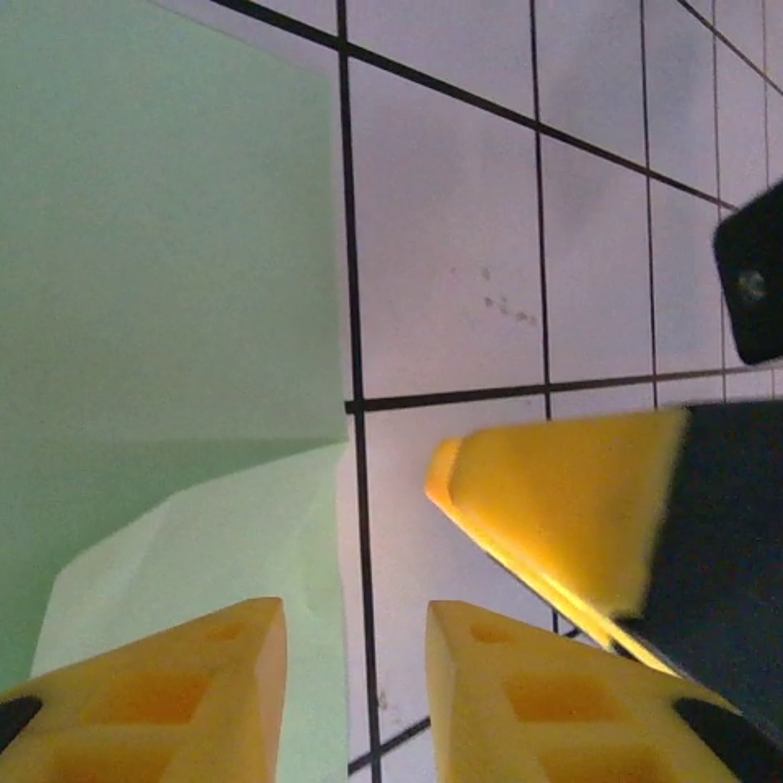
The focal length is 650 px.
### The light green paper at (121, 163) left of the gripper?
yes

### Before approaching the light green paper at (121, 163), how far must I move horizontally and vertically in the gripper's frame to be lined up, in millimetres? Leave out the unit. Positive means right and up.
-49, 56

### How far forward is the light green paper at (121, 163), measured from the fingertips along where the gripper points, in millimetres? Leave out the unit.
74

